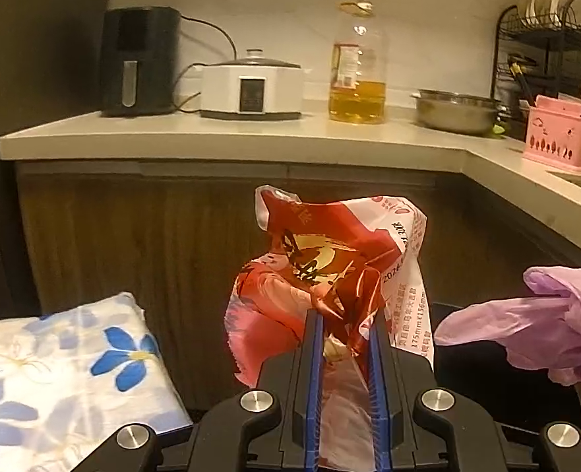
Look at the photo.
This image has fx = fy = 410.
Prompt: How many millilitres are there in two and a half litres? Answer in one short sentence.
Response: There are 2,500 millilitres in two and a half litres.

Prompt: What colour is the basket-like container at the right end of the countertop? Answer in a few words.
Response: Light pink

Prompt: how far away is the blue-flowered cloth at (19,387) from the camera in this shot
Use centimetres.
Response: It's about 31.2cm away.

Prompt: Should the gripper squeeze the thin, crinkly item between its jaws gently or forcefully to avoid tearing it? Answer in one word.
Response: Gently

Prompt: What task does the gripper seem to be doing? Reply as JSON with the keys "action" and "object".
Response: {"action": "holding up", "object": "crinkled packaging bag"}

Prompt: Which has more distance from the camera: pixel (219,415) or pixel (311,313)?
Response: Pixel (311,313) is the more distant one.

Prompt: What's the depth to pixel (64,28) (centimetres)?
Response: It's 87.3cm away.

